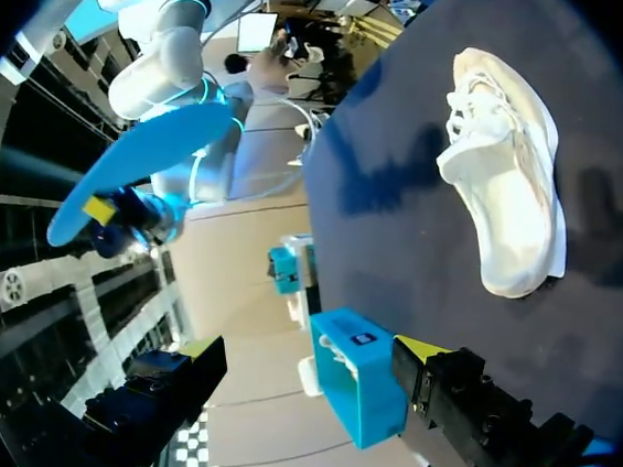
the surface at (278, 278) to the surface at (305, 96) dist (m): 1.69
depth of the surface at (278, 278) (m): 1.76
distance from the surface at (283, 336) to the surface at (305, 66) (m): 2.92
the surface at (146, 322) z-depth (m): 4.43
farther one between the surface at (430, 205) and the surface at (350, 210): surface at (350, 210)
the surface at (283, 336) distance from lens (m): 2.68
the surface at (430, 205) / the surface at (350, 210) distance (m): 0.32
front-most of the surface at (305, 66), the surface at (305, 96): surface at (305, 66)
